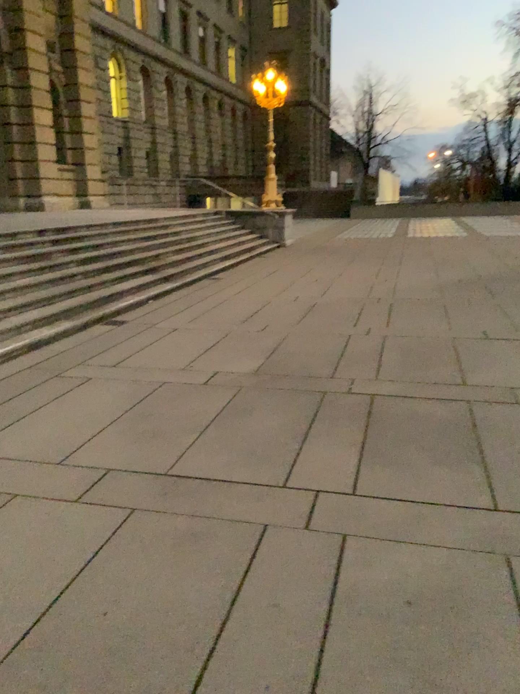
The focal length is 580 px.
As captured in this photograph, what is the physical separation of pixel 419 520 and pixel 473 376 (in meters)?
2.38

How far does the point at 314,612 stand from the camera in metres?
2.31

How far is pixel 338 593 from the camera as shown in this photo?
2.43m

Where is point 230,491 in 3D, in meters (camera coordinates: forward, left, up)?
(3.31, 0.16, -0.87)

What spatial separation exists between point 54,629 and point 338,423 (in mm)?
2468

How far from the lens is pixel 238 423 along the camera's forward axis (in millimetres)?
4301

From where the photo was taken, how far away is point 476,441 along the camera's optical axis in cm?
382

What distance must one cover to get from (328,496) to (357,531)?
0.38 m

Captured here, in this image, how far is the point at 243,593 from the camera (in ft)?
8.02

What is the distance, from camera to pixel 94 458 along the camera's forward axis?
3.76 metres

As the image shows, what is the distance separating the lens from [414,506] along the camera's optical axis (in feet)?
10.1

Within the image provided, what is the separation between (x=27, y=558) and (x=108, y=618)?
2.11 ft

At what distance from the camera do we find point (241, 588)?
2480 mm

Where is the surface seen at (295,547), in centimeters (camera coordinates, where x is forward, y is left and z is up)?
(276, -17, -100)

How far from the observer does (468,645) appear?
2.12 metres

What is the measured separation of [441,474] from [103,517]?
1948 mm

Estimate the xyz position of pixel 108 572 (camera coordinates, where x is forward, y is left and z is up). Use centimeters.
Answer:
(260, 68, -105)
